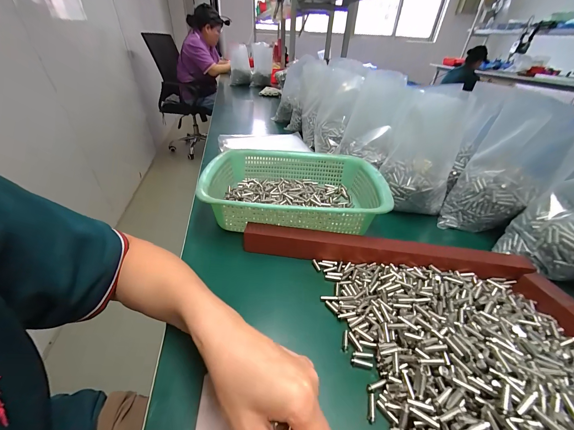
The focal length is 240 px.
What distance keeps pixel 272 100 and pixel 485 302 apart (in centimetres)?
141.9

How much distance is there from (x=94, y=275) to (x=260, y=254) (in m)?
0.199

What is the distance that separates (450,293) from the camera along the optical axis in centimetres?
29.4

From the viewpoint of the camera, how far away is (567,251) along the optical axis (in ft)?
1.039

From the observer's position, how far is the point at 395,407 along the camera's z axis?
210 mm

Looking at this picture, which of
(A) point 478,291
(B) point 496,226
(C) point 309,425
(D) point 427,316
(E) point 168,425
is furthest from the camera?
(B) point 496,226

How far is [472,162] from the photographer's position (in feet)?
1.471

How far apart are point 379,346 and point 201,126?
2758 millimetres

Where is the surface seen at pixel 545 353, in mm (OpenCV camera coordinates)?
(248, 133, 235)

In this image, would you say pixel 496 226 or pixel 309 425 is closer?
pixel 309 425

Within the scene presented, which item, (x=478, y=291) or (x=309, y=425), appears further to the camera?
(x=478, y=291)

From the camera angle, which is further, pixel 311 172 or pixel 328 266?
pixel 311 172

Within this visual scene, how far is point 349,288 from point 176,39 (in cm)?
249.0

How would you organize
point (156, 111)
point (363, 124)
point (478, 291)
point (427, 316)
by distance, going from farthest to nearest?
point (156, 111)
point (363, 124)
point (478, 291)
point (427, 316)

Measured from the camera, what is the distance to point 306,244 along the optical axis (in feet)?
1.147

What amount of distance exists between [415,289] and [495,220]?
25.2cm

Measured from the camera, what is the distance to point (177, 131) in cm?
257.1

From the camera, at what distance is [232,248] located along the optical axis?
15.18 inches

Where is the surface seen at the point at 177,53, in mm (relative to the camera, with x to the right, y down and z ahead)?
(-888, -1314, 1978)

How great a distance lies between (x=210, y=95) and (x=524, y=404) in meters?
2.495

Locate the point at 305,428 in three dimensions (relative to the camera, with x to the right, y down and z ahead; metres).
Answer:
(0.012, 0.136, 0.155)

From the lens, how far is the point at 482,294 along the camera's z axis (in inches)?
11.60

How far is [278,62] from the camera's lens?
5.921ft
